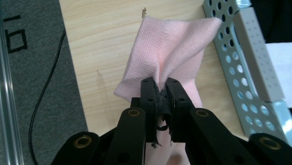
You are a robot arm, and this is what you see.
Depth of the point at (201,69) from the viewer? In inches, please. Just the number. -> 8
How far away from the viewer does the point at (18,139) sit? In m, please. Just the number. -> 0.81
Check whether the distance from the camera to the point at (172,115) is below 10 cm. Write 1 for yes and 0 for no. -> 1
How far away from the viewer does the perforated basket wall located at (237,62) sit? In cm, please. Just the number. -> 16
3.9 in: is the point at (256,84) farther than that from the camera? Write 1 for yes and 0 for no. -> 1
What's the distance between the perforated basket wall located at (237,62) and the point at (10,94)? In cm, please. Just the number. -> 109
